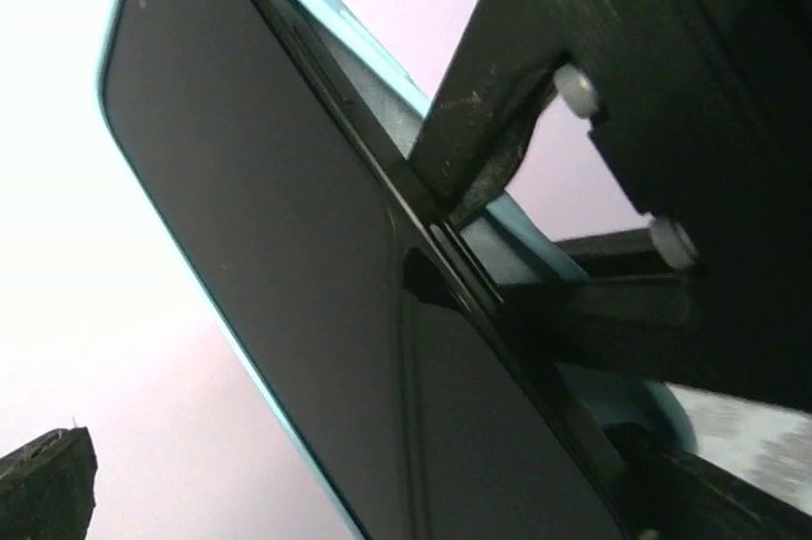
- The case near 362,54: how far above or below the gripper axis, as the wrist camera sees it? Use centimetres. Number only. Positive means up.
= 6.4
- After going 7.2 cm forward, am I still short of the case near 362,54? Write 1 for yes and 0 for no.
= 0
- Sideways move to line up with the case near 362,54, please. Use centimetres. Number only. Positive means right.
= 0.3
